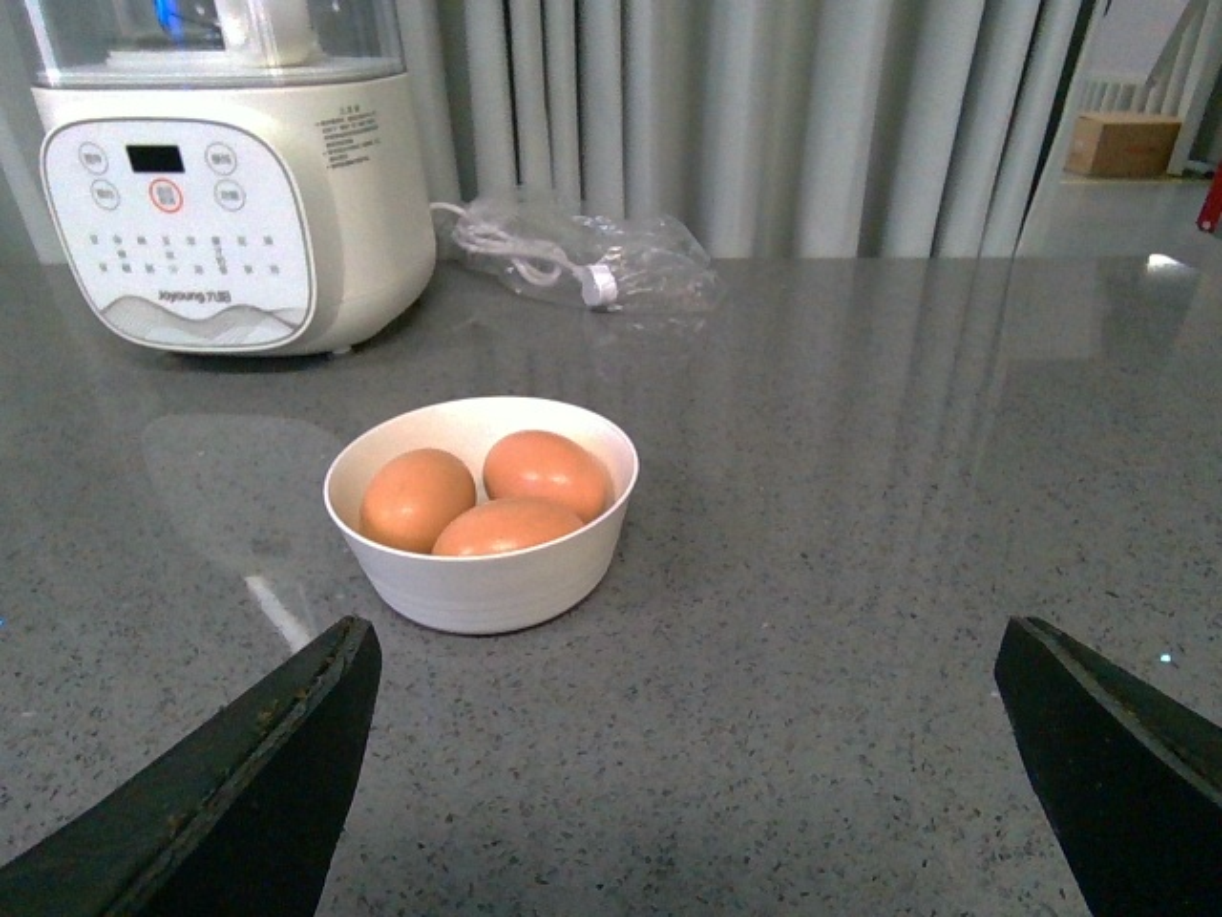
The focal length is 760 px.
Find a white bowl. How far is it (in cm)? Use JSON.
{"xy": [493, 593], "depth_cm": 25.3}
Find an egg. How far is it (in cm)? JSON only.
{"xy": [531, 463], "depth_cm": 30.6}
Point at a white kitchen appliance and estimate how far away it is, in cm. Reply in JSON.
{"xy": [235, 176], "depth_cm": 40.9}
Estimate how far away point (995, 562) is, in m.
0.310
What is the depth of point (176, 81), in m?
0.401
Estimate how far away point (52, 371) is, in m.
0.496
